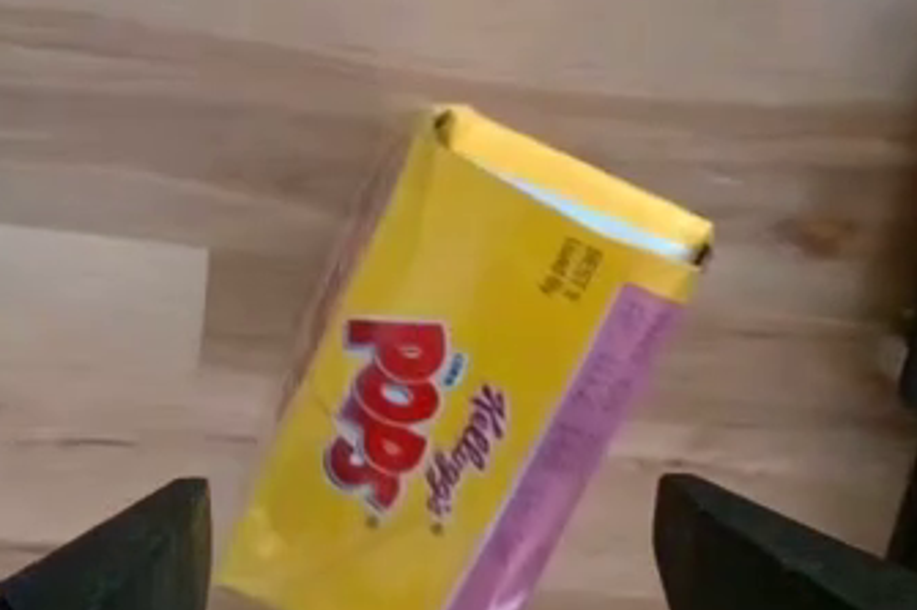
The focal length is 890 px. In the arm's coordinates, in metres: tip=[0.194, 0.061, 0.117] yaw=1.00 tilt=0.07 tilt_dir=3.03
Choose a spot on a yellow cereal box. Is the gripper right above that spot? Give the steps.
Yellow cereal box: pixel (515, 280)
Spot straight below the gripper: (442, 492)
Error right in the image ~ 0.008 m
Error up in the image ~ 0.026 m
Image right, in the arm's axes = (cos(yaw), sin(yaw)) = (cos(1.00), sin(1.00)) = (0.540, 0.841)
Image up, in the arm's axes = (-sin(yaw), cos(yaw)) = (-0.841, 0.540)
Move = error right * image right + error up * image up = 0.008 * (0.540, 0.841) + 0.026 * (-0.841, 0.540) = (-0.018, 0.021) m
New position = tip + move = (0.194, 0.061) + (-0.018, 0.021) = (0.176, 0.082) m
Length of the move = sqrt((-0.018)**2 + 0.021**2) = 0.028 m
Lined up (within 0.02 m)? 0.028 >= 0.02, so no
